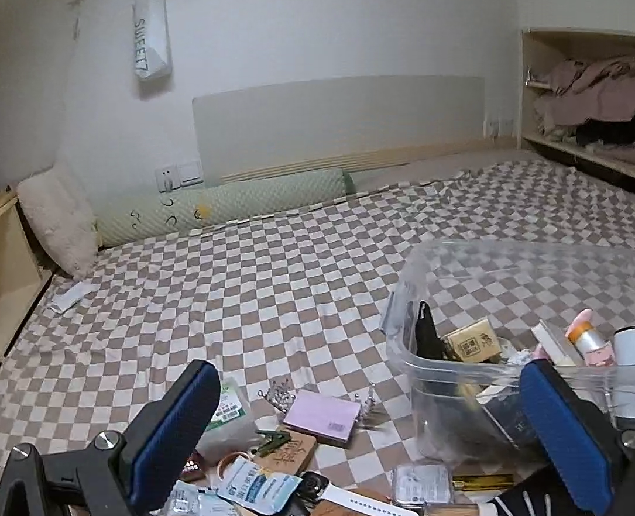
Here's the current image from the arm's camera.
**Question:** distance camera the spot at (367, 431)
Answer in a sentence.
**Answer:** The z-distance from the camera to the spot at (367, 431) is 45.4 centimeters.

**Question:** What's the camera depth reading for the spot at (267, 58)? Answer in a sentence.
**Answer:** The depth of the spot at (267, 58) is 107.7 centimeters.

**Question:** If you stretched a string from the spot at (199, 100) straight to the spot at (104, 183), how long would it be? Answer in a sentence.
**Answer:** The Euclidean distance from the spot at (199, 100) to the spot at (104, 183) measures 45.1 centimeters.

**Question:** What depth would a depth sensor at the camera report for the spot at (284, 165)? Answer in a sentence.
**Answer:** The spot at (284, 165) has a depth from the camera of 126.7 centimeters.

